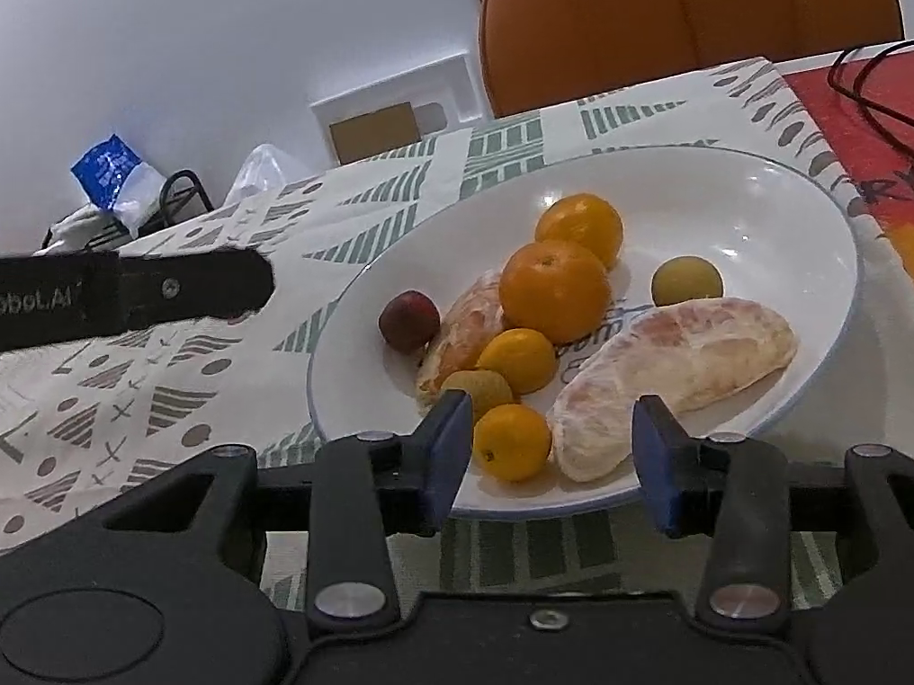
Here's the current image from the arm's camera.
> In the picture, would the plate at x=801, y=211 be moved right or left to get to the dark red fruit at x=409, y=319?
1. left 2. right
1
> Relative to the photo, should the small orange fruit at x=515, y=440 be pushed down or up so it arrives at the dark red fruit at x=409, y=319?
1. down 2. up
2
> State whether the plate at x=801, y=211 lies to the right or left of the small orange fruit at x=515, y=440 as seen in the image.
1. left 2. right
2
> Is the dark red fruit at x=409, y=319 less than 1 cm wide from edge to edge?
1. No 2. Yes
1
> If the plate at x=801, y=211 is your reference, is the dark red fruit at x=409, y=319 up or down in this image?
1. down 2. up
1
